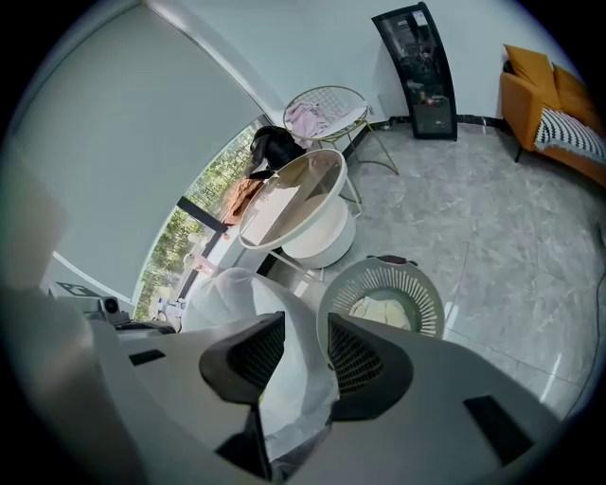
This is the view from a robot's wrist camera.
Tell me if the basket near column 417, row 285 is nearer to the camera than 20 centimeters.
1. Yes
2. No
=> 2.
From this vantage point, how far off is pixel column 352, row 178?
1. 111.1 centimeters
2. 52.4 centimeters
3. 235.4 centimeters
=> 1.
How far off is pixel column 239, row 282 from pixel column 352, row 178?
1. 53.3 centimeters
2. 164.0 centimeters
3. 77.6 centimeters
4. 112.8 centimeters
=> 4.
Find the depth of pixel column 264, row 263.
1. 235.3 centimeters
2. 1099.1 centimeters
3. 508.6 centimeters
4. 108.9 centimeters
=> 4.
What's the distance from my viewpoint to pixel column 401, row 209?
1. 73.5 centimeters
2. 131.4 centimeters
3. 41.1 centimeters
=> 1.
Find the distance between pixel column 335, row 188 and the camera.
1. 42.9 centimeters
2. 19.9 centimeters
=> 1.
